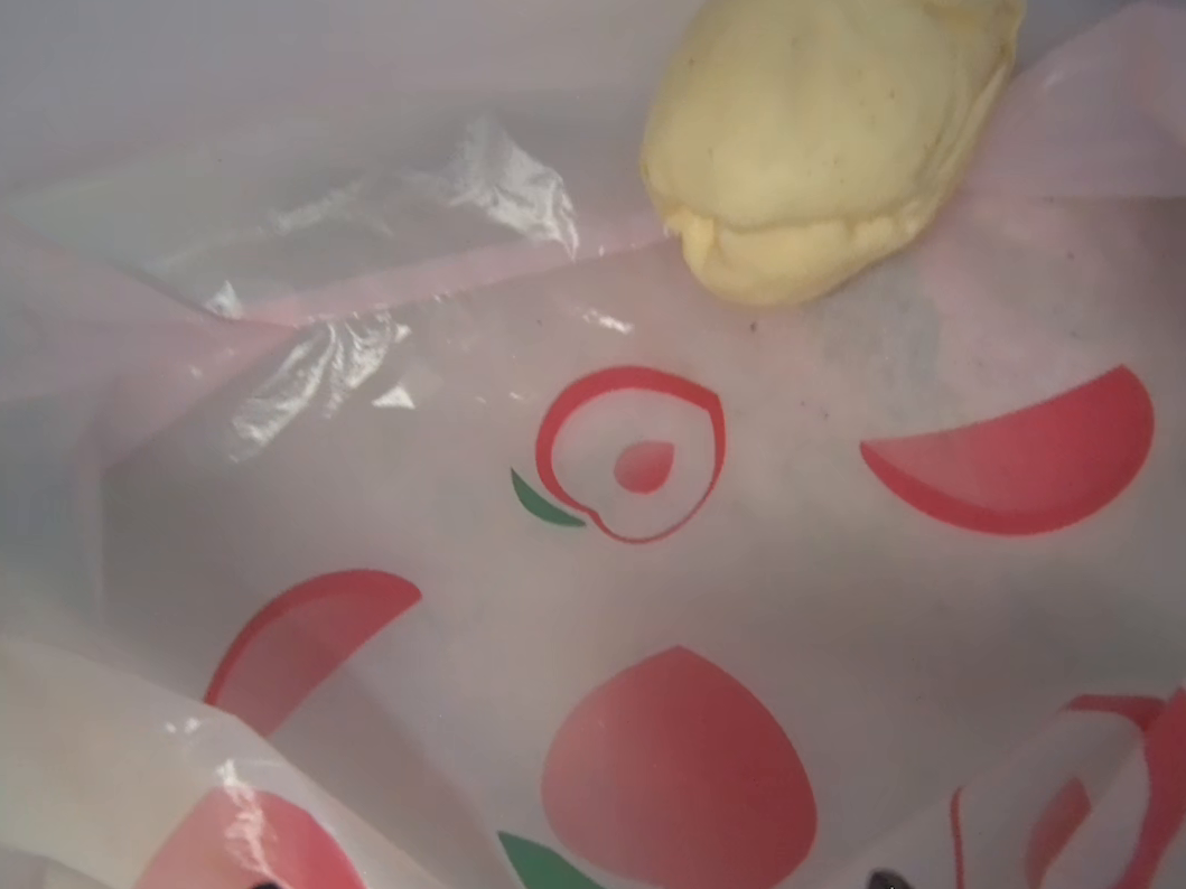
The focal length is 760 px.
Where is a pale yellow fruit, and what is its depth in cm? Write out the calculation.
Pixel: (831, 109)
Edge pixels: (686, 29), (962, 170)
Span in pixels = √((962 − 686)² + (170 − 29)²) = 310 px
Physical span ≈ 6.7 cm
Depth = focal length × physical span / span in pixels = 760 × 6.7 / 310 = 16.4 cm
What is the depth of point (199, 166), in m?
0.271
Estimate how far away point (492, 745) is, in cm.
19.5
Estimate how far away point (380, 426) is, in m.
0.224
